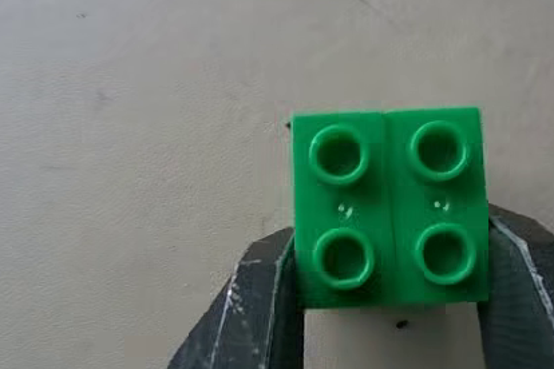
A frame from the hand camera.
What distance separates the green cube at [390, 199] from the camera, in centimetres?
It's about 9 cm away.
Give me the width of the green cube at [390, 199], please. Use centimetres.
I'd estimate 3 cm.
